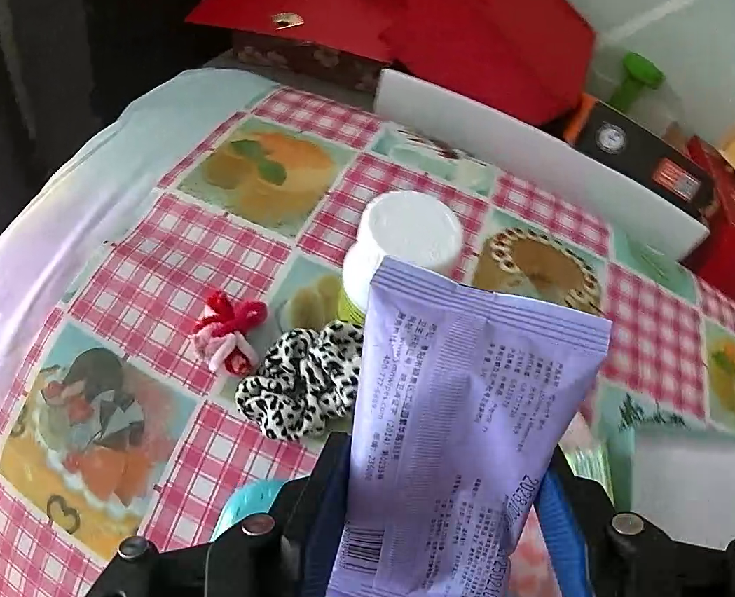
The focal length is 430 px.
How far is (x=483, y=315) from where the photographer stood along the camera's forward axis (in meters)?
0.10

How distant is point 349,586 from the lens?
0.343ft

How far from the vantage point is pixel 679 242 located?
39.8 cm

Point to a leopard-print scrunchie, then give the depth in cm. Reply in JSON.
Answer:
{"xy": [298, 383], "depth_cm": 24.0}

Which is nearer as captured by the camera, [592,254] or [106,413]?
[106,413]

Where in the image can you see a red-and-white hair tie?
[225, 328]

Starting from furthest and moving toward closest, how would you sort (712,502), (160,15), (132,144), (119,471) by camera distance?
(160,15), (132,144), (712,502), (119,471)

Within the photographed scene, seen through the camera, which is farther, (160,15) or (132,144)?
(160,15)

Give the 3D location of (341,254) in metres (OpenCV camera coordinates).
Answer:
(-0.019, -0.032, 0.313)

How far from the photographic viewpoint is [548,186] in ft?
1.40

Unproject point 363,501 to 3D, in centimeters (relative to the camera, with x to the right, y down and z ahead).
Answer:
(-0.2, 5.1, 10.1)

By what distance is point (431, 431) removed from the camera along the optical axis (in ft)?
0.32

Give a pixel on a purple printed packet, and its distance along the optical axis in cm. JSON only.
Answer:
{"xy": [459, 434], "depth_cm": 9.6}

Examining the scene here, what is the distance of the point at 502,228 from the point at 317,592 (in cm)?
32.8

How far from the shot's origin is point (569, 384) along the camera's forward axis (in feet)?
0.30

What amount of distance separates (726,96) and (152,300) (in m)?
0.81

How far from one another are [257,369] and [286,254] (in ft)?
0.30

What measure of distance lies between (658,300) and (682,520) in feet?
0.68

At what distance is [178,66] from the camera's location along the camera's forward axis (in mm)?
558

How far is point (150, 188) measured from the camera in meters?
0.32
